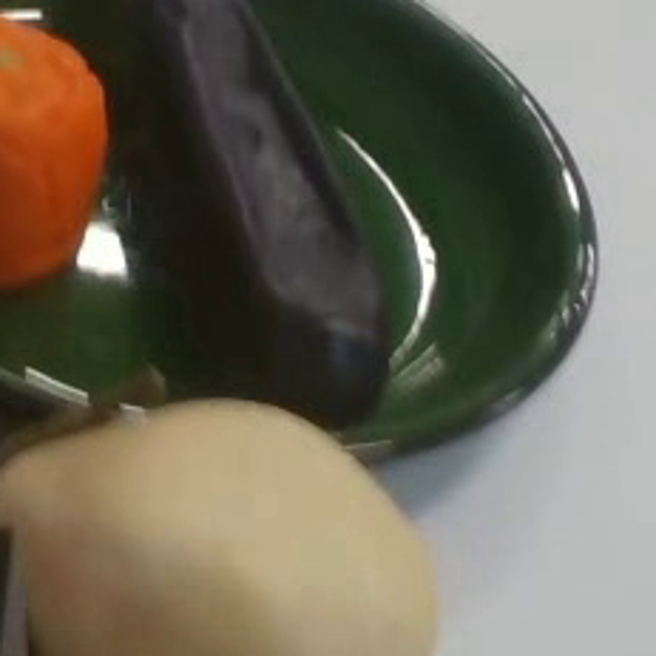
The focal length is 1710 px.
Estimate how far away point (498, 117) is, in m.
0.492
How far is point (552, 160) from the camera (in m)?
0.474
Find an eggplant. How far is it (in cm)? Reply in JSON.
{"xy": [254, 225], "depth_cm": 41.5}
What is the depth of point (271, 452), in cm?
33.0
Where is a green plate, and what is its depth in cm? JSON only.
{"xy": [461, 180], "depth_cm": 48.9}
